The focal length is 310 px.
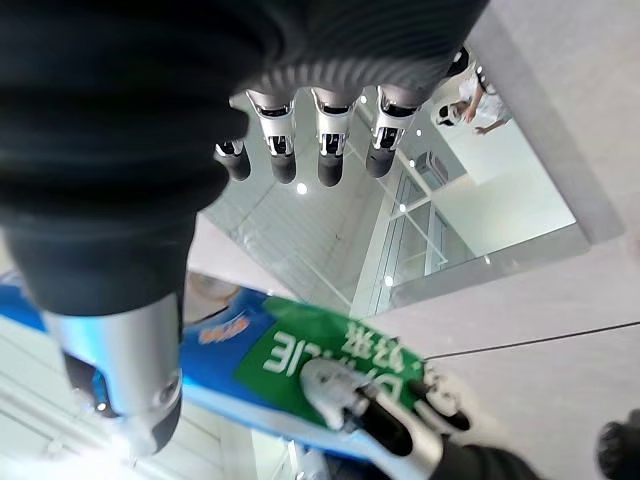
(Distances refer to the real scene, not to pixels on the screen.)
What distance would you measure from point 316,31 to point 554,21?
17.61 inches

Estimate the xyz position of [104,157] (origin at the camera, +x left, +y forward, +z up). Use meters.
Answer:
(0.032, 0.050, 0.015)

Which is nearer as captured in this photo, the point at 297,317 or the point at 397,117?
the point at 397,117

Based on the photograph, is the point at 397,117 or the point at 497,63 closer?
the point at 397,117

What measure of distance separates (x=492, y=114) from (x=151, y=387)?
51.4 cm

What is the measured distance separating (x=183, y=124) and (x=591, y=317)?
79.0cm

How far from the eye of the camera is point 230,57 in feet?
0.200

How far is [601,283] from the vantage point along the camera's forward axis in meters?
0.541

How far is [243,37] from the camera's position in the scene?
0.061 metres

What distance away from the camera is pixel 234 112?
70 millimetres

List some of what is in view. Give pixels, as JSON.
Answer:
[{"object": "tube", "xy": [300, 369]}]

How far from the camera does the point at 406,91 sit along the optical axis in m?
0.107

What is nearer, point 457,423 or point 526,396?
point 457,423

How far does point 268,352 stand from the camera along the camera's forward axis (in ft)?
0.778

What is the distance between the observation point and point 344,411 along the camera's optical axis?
8.56 inches

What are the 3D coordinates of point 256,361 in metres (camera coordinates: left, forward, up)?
(0.035, 0.231, -0.078)

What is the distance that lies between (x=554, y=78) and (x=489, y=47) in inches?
3.45

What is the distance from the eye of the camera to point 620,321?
0.572 meters
